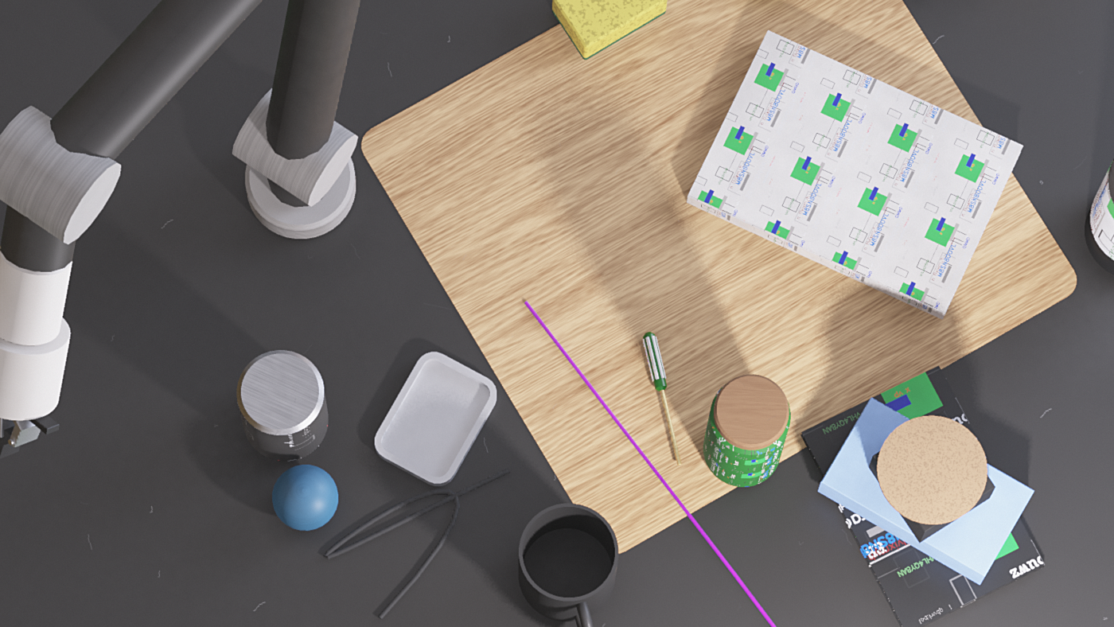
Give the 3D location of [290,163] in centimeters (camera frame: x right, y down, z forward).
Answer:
(-22.6, -12.7, 376.0)

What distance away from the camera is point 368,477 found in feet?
12.65

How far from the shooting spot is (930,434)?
12.355ft

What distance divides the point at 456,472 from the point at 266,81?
39.3cm

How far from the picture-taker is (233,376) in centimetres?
387.7

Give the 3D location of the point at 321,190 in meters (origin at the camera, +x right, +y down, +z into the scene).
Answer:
(-0.201, -0.105, 3.794)

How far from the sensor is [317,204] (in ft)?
12.73

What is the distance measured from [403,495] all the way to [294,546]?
0.10 m

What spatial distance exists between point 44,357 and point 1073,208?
1.00m

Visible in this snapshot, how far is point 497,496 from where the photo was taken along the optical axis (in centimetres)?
385.3

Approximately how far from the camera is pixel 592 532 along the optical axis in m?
3.83

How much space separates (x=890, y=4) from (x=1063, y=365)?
1.186 feet

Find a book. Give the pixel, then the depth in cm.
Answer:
(854, 174), 390.7 cm

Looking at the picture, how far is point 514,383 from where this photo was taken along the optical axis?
12.723 feet

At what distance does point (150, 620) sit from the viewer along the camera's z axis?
382.2 cm

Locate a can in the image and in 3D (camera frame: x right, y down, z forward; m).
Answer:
(282, 405), at (-0.231, 0.078, 3.758)
